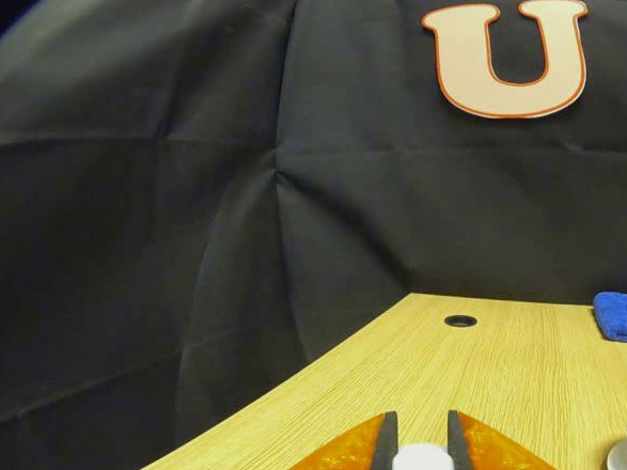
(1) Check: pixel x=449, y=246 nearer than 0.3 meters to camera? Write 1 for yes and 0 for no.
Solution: 0
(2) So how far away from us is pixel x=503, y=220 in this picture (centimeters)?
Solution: The depth is 55.0 centimeters.
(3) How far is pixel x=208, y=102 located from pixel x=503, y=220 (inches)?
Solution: Roughly 23.2 inches.
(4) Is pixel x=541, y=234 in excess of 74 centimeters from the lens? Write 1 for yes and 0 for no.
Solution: 0
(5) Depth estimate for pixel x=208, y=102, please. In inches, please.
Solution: Depth: 21.8 inches.
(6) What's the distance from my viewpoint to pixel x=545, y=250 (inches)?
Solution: It's 20.2 inches away.
